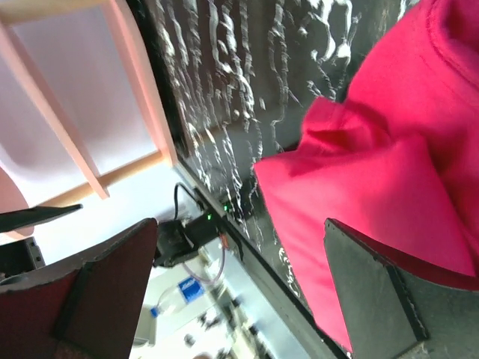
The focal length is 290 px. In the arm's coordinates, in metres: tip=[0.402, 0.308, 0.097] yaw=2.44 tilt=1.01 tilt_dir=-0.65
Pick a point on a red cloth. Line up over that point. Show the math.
Red cloth: at (385, 161)
Where the gripper would land: (324, 173)
Offset right in the picture: about 0.025 m
Offset up in the picture: about 0.031 m
Picture right, in the arm's axes = (cos(yaw), sin(yaw)) = (cos(2.44), sin(2.44)) = (-0.764, 0.645)
Picture up, in the arm's axes = (-sin(yaw), cos(yaw)) = (-0.645, -0.764)
Move = offset right * picture right + offset up * picture up = 0.025 * (-0.764, 0.645) + 0.031 * (-0.645, -0.764) = (-0.039, -0.008) m
Goal = tip + move = (0.402, 0.308) + (-0.039, -0.008) = (0.363, 0.300) m
Length of the move = sqrt((-0.039)^2 + (-0.008)^2) = 0.040 m
Lined up before the move (within 0.02 m)? 0.040 >= 0.02, so no
